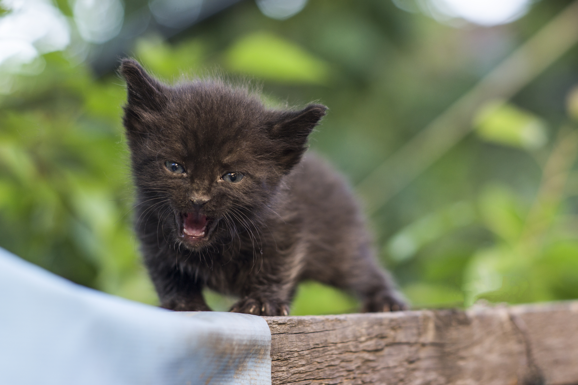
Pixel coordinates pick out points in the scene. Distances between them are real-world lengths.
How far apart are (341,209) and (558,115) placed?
138 inches

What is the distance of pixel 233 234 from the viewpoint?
4.50 feet

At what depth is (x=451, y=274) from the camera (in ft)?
9.40

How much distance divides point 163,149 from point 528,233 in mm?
2517

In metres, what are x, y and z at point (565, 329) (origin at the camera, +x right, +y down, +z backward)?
(1.18, 0.58, -2.03)

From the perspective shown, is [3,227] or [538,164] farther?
[538,164]

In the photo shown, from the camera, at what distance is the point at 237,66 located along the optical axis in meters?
2.66

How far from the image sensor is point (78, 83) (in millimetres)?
2393

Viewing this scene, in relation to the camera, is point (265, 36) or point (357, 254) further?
point (265, 36)

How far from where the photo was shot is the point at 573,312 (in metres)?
2.09

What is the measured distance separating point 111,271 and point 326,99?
2338 millimetres

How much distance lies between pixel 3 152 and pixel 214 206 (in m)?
1.36

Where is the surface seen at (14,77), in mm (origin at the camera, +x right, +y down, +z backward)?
(-1400, -585, -2420)

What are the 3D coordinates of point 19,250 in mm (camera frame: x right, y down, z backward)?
(-1311, 283, -2305)

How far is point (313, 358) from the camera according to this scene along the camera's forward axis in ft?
3.70

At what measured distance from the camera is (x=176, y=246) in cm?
145

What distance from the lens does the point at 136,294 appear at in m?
2.47

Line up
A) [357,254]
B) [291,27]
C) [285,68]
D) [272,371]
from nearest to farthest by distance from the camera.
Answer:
1. [272,371]
2. [357,254]
3. [285,68]
4. [291,27]

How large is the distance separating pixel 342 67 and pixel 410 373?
2.98 meters

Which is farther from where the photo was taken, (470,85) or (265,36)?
(470,85)

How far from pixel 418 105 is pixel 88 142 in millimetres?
2850

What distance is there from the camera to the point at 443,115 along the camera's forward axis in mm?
3555

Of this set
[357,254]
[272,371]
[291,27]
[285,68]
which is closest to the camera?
[272,371]
